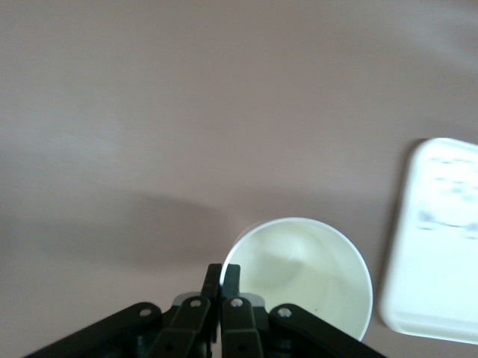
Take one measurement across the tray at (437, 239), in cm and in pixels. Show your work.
Real span ≈ 22.2 cm
Opposite edges: (427, 139), (427, 337)
Span in the image = 337 − 139 = 198 px
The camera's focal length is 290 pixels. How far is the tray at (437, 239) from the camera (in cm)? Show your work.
Depth = focal length × real span ÷ span in the image = 290 × 22.2 ÷ 198 = 32.5 cm
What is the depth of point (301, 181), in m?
0.307
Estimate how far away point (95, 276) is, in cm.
28.1
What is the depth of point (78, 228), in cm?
27.8
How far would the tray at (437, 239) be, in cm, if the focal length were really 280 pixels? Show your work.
Depth = focal length × real span ÷ span in the image = 280 × 22.2 ÷ 198 = 31.4 cm
